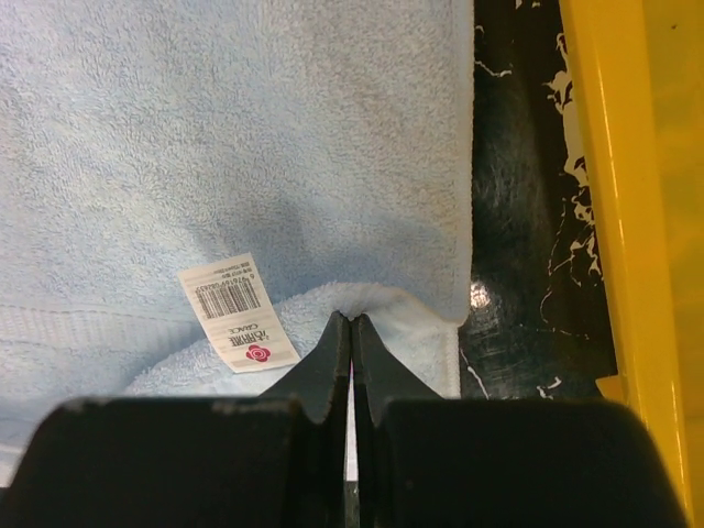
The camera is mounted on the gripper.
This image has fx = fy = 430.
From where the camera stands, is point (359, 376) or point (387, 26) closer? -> Point (359, 376).
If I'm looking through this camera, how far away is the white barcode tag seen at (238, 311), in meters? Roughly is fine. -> Around 0.18 m.
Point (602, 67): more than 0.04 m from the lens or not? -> Yes.
